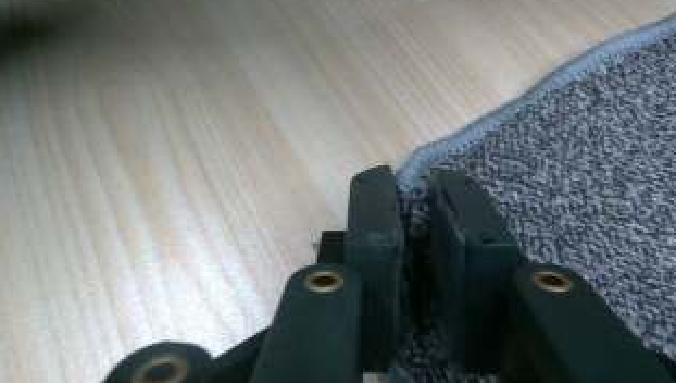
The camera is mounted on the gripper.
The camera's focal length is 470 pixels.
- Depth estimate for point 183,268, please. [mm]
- 114 millimetres
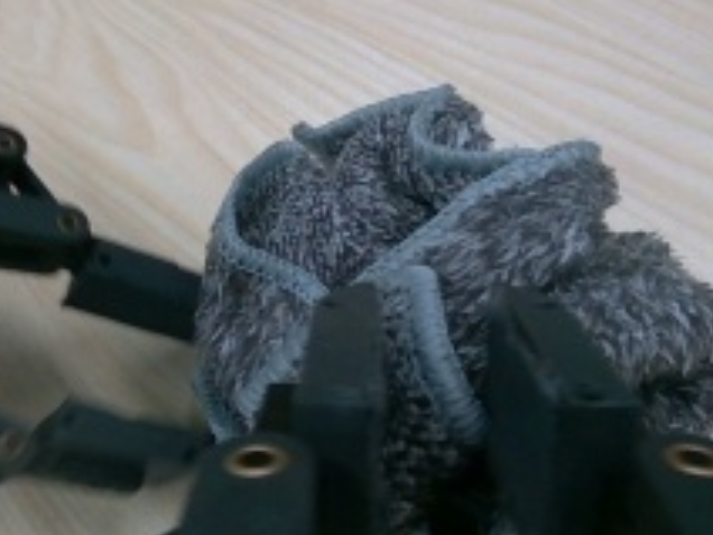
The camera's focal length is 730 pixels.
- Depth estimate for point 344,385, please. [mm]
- 75 millimetres
